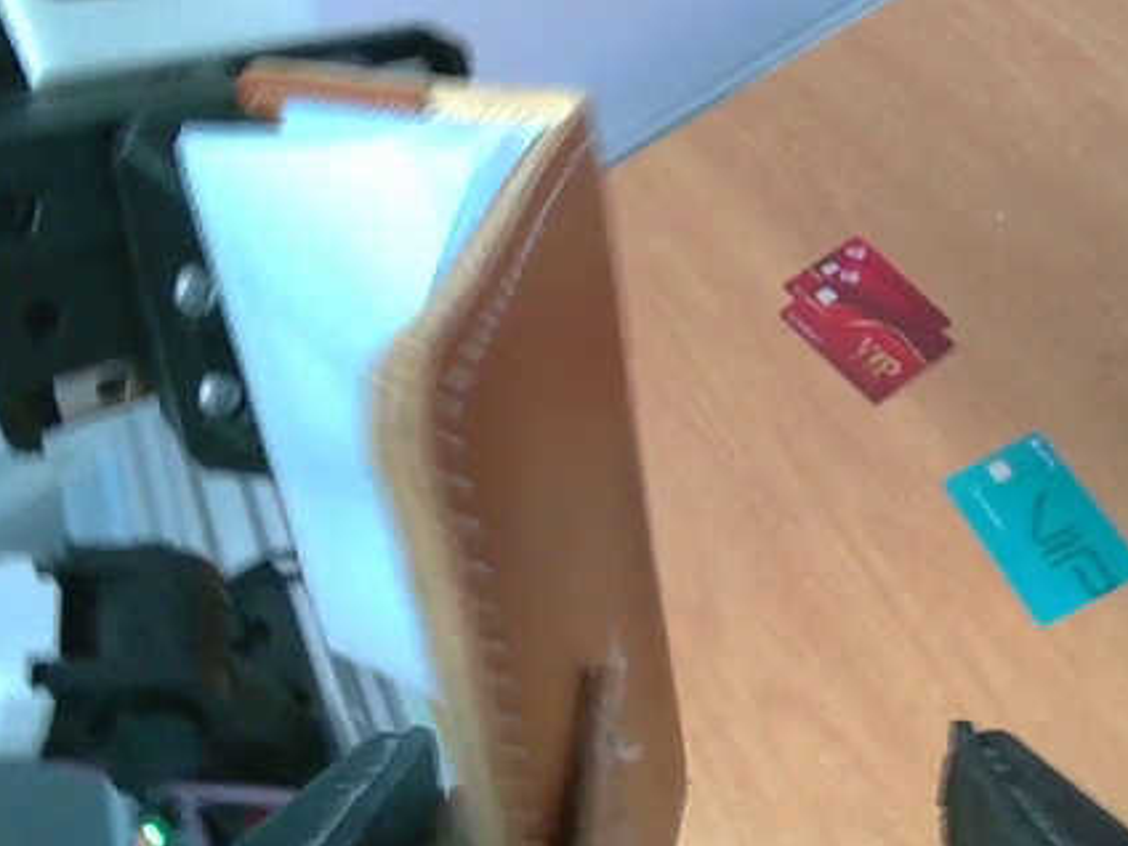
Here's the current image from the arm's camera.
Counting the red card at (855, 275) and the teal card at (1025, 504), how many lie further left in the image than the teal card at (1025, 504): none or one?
One
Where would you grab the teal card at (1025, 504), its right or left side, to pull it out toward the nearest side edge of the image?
Right
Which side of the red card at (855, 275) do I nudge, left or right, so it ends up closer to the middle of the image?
Right
